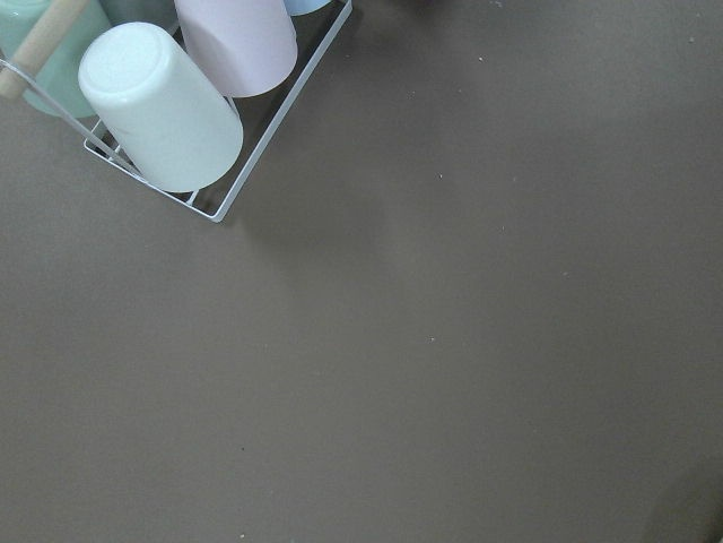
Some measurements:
**How far back from the lens is the surface at (676, 261)?**
41.4 centimeters.

**Work out how far the surface at (562, 467) is from the camera's viewpoint.**
39.0 centimeters.

**For the log: distance between the surface at (562, 467) and the cup rack at (218, 215)?**
32.8 centimeters.

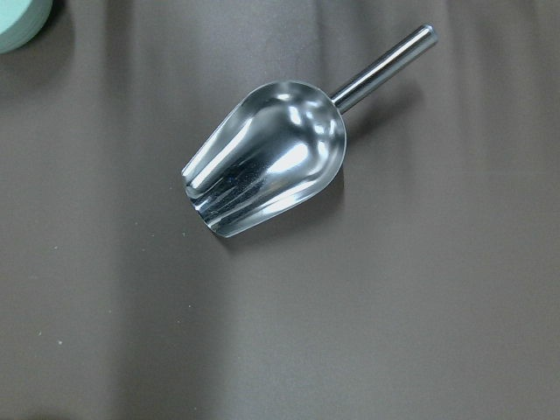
**How far back from the lens is the metal scoop at (272, 161)?**
33.2 centimeters.

**Work out how far the surface at (393, 196) is from the camera's viewpoint.**
35.2 centimeters.

**For the log: distance between the metal scoop at (272, 161) and the surface at (106, 355)?**
22.1 centimeters.

